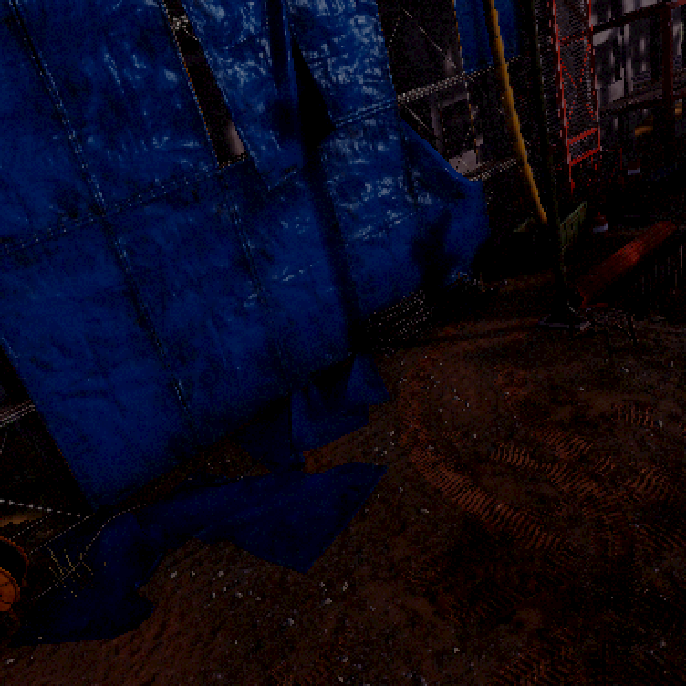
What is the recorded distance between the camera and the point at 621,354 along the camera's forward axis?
58.4 ft

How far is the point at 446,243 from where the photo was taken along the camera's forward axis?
25.3 metres

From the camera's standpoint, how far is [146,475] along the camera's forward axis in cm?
1757

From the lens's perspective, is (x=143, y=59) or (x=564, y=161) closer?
(x=143, y=59)

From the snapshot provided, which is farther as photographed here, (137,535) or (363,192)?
(363,192)

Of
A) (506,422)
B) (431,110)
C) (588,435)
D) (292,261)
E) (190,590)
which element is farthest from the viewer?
(431,110)

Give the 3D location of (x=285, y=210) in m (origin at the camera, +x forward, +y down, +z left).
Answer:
(19.93, -4.35, 2.04)

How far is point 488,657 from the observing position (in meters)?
9.78

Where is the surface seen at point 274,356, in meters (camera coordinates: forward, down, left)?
(20.30, 0.55, 2.48)

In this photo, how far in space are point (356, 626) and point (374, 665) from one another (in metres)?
0.91

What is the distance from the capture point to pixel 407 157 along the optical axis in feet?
76.6

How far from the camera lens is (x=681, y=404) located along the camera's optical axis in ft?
49.2

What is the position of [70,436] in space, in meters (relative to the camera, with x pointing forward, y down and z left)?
(15.88, 2.74, 7.91)

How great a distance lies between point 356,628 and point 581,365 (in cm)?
1068

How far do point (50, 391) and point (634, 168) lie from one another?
2885cm

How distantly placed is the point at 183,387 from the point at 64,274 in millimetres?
4955

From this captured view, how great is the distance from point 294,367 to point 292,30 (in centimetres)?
1082

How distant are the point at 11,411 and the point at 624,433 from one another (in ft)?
51.5

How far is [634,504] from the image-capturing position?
12.4 m

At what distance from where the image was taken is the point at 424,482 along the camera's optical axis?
14544 millimetres

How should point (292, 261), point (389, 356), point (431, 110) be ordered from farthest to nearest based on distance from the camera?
point (431, 110), point (389, 356), point (292, 261)

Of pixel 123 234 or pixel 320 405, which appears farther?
pixel 320 405

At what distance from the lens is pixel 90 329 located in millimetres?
15992
